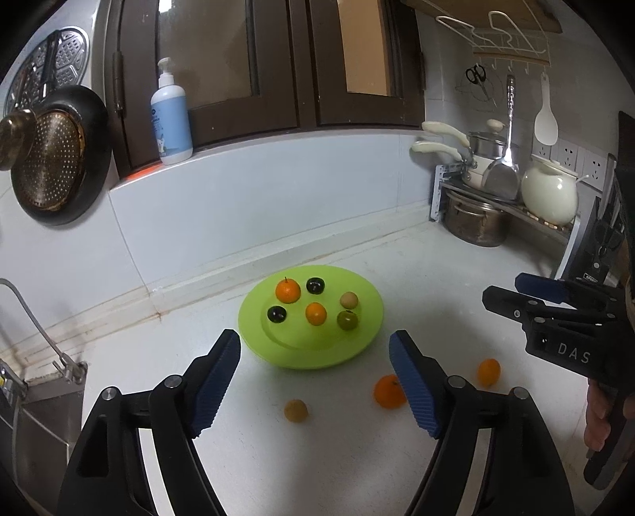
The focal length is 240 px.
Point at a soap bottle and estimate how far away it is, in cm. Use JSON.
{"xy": [172, 119], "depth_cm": 26.9}
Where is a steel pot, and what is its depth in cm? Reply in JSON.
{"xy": [474, 222], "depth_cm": 48.0}
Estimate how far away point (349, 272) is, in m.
0.422
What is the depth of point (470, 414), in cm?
5.4
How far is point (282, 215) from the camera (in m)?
0.439
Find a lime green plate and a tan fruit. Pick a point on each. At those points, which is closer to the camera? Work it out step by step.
Lime green plate: pixel (357, 349), depth ≈ 28.9 cm
Tan fruit: pixel (296, 410), depth ≈ 22.6 cm
Comparison: 22.6 < 28.9
Closer: tan fruit
